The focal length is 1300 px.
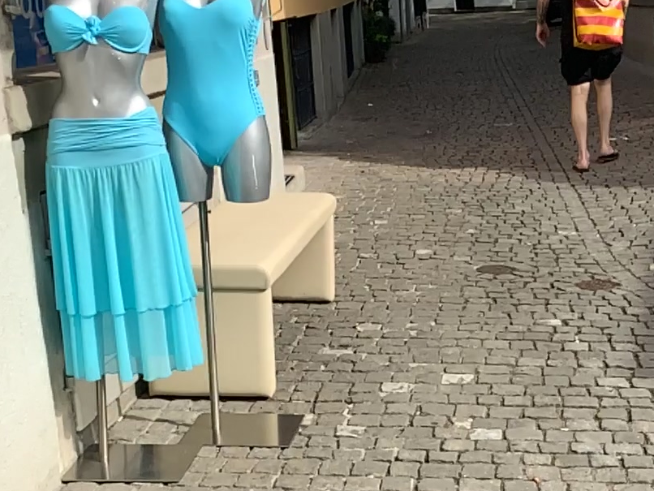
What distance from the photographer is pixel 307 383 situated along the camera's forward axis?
4.59m

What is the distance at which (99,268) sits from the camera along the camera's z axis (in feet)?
12.0

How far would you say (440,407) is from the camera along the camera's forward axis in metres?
4.26

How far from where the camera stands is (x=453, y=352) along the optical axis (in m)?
4.84

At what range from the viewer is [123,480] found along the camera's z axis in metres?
3.71

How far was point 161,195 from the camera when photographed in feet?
11.9

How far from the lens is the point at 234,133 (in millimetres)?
3864

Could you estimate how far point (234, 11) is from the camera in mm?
3818
